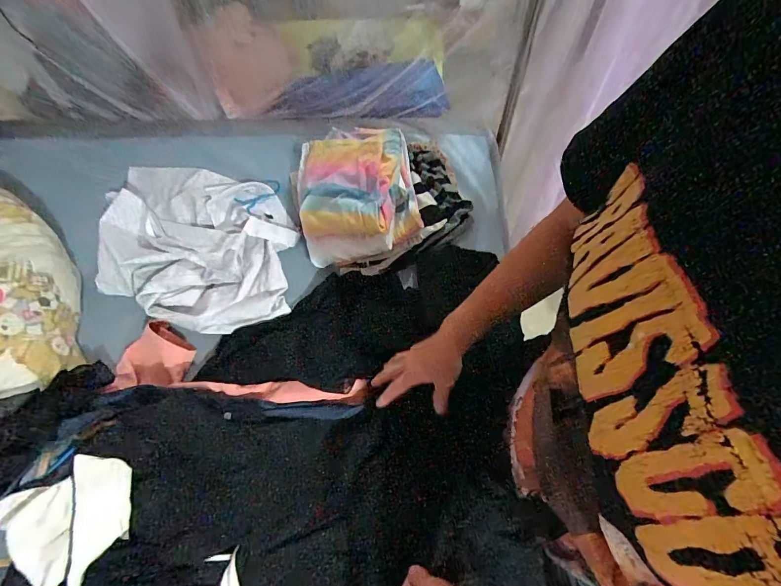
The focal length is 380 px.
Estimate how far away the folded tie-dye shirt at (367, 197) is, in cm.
75.6
